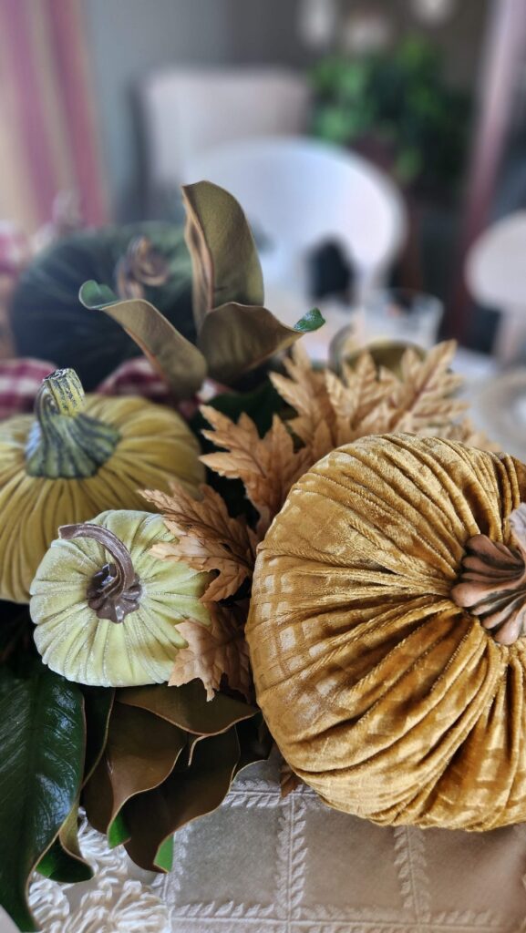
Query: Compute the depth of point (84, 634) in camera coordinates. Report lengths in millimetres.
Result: 513 mm.
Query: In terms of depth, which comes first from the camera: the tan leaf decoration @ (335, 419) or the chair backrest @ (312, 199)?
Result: The tan leaf decoration.
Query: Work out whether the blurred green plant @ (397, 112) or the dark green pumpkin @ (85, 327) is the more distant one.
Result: The blurred green plant.
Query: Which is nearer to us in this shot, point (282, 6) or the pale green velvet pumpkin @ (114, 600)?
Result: The pale green velvet pumpkin @ (114, 600).
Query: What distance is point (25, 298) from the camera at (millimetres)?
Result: 803 mm.
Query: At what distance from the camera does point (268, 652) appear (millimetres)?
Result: 500 mm.
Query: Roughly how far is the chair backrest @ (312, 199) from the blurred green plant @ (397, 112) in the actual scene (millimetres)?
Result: 660 mm.
